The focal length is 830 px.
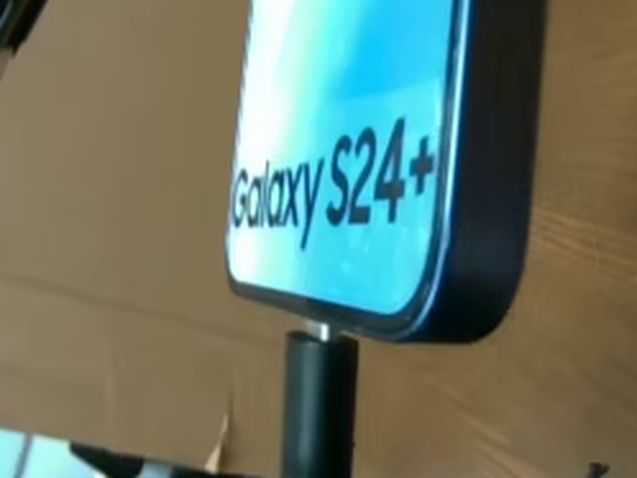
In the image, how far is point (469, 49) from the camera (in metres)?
0.07

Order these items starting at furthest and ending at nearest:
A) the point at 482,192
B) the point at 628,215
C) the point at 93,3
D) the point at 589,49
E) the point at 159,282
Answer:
the point at 159,282 → the point at 93,3 → the point at 589,49 → the point at 628,215 → the point at 482,192

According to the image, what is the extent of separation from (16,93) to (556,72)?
1.580 ft

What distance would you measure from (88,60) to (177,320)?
0.27m

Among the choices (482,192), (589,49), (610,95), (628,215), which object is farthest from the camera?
(589,49)

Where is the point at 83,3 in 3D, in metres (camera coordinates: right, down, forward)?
(-0.213, -0.217, 0.793)

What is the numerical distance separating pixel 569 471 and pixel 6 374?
0.55 meters

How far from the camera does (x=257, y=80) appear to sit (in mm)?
125

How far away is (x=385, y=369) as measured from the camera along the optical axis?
81.5 centimetres

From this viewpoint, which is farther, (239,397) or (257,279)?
(239,397)

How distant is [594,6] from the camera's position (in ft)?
2.02

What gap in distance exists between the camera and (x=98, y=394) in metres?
0.85

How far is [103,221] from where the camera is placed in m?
0.83

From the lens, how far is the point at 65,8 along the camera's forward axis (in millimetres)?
789

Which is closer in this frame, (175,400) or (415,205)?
(415,205)

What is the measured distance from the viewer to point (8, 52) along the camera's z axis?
0.798ft

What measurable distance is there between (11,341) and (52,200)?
13.8 cm

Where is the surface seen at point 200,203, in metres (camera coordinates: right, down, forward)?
(-0.113, -0.036, 0.849)

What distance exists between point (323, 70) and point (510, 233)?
4.1 cm

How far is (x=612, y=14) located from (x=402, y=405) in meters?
0.38

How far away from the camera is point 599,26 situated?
60.0 centimetres

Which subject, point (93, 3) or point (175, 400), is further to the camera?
point (175, 400)

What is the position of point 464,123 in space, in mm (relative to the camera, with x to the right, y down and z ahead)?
(12, -9, 67)
